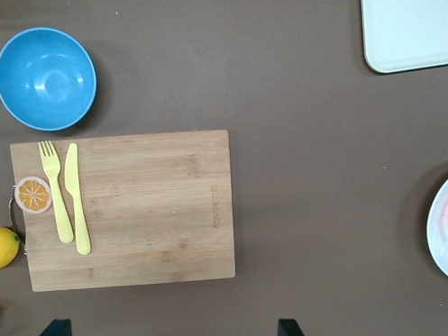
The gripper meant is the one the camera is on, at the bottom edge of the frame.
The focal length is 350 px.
Operator: how far to strafe and how far to raise or lower to aim at the yellow knife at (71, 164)
Robot: 7.1 inches to the left, 3.0 inches up.
Operator: Does the orange at (33, 199) appear on the left or right relative to the tool tip?
Robot: Left.
Operator: what is distance of the orange at (33, 199) to the camera
Robot: Approximately 20.8 inches.
